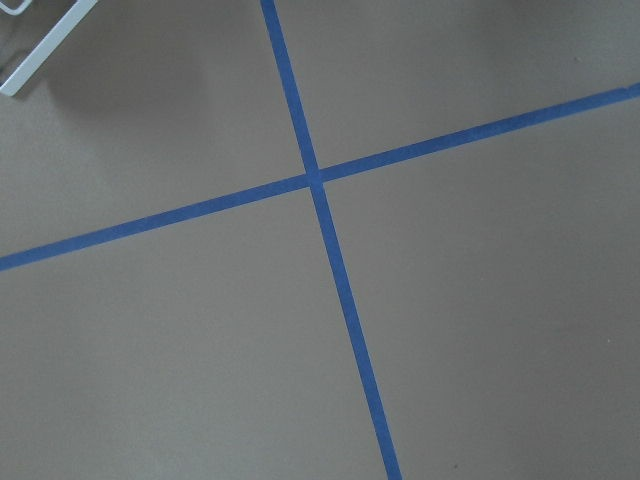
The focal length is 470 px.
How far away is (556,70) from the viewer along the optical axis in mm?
332

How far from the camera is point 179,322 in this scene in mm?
341

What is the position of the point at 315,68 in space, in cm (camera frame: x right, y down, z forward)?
(-0.4, -12.6, 33.7)

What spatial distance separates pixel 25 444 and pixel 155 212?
7.85 inches

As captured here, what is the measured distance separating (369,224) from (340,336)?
84mm

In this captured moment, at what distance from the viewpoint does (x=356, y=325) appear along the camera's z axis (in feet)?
1.104

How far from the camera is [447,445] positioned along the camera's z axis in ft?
1.097

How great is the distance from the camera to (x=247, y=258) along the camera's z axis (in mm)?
339

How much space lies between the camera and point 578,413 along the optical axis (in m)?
0.331

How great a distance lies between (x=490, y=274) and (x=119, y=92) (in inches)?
11.85

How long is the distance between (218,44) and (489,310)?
0.275 meters

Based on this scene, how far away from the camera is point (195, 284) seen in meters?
0.341

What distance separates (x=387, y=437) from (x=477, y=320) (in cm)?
10.6

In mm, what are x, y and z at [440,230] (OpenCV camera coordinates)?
(86, -9, 335)

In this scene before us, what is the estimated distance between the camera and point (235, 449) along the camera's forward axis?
339 mm

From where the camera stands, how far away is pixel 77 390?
0.344m

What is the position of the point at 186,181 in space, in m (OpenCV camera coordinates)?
(-0.098, -0.045, 0.341)

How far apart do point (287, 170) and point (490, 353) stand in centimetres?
19.7
